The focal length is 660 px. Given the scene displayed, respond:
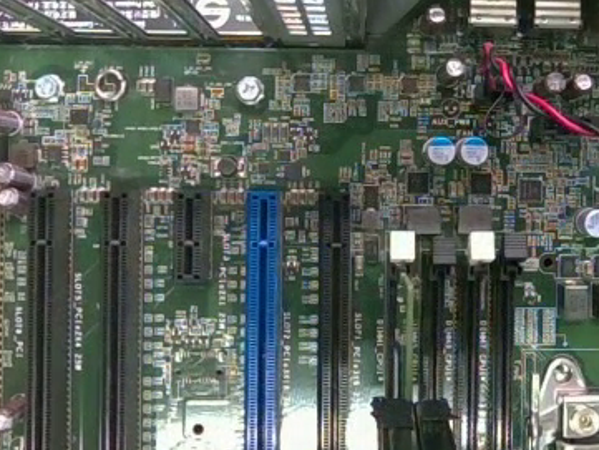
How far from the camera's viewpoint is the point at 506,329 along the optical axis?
0.622 feet

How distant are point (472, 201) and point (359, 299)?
0.04m

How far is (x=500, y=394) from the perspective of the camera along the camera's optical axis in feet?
0.63

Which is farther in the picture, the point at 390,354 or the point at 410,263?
the point at 390,354

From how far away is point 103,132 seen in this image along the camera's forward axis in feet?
0.65

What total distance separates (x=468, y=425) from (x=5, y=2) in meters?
0.17

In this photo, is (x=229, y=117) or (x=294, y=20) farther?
(x=229, y=117)

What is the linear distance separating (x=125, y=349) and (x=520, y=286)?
11.8 centimetres

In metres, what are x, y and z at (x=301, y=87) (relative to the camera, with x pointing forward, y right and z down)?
(0.193, 0.001, -0.041)

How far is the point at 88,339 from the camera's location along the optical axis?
20.3 centimetres

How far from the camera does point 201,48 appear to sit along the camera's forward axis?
0.641 feet

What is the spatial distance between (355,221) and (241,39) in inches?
2.47

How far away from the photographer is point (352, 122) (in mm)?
192

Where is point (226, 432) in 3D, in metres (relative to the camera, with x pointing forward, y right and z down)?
(0.201, -0.021, 0.061)

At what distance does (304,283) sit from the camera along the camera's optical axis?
0.643ft

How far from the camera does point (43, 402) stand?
0.20 m

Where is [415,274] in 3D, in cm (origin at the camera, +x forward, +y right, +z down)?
(19.1, 3.4, 1.5)

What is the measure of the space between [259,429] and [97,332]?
0.182ft

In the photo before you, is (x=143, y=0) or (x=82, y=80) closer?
(x=143, y=0)

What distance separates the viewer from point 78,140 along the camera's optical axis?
20.0 centimetres

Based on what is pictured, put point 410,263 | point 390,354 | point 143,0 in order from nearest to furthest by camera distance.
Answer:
point 143,0 < point 410,263 < point 390,354

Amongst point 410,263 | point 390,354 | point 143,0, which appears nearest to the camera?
point 143,0

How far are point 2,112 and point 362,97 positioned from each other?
10.2 centimetres
